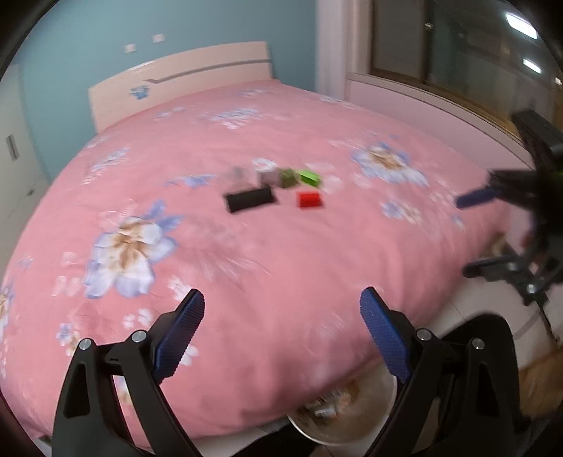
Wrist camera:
The estimated distance from the surface at (x=286, y=214) to the surface at (x=105, y=193) is 20.2in.
Between the surface at (x=437, y=193) and the surface at (x=364, y=142), the more distant from the lens is the surface at (x=364, y=142).
Of the surface at (x=286, y=214) and the surface at (x=272, y=362), the one with the larger depth is the surface at (x=286, y=214).
Measured from the camera, the surface at (x=105, y=193) is 17.1in away.
Straight-line distance, the surface at (x=364, y=142) to the surface at (x=437, y=193): 10.1in.
The camera is separated from the surface at (x=332, y=50) by 56.8in.
The distance from the camera to the surface at (x=207, y=89) is 61.0in.
The surface at (x=272, y=362) lies at a distance from the surface at (x=207, y=89) of about 82.2in.
